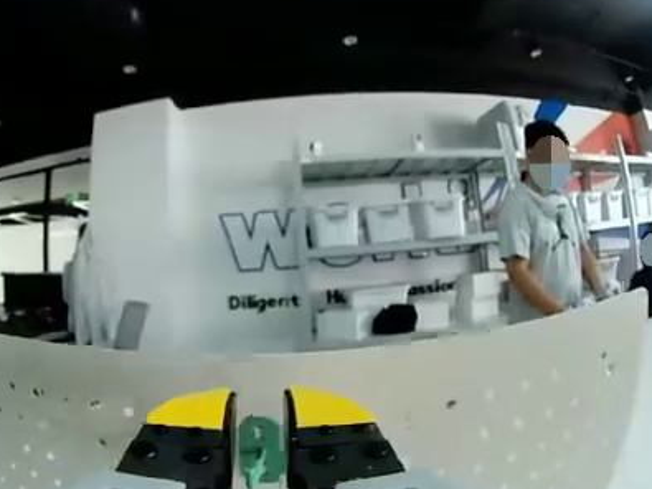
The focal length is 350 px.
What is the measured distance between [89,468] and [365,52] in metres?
2.612

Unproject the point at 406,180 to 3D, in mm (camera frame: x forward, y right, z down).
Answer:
(2726, 658, -495)

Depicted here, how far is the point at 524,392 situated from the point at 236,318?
8.427 feet

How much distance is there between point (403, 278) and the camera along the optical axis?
264.1cm

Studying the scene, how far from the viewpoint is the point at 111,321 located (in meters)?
2.194

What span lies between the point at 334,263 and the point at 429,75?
1.715 meters

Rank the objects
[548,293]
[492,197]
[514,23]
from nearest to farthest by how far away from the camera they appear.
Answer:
[548,293] < [514,23] < [492,197]

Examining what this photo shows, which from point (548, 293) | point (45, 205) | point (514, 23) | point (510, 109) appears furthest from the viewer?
point (45, 205)

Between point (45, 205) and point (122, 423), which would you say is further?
point (45, 205)

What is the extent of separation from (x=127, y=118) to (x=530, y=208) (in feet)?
9.350

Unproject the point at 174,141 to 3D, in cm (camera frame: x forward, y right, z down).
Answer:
(248.2, -117.7, -81.8)

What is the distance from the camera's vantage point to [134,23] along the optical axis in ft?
5.127

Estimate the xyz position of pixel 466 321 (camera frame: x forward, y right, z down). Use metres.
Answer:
(2.249, 0.984, 0.527)

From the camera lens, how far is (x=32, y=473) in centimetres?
15.1

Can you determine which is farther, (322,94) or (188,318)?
(322,94)

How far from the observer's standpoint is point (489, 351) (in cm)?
17.7

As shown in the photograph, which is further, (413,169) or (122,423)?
(413,169)

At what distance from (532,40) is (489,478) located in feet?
9.736

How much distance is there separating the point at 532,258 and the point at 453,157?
1.186 meters

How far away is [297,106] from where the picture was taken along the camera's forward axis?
2729 mm

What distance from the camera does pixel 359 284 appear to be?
2610mm

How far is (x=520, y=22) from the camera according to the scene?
1.867 meters

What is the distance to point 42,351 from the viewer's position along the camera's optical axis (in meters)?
0.159
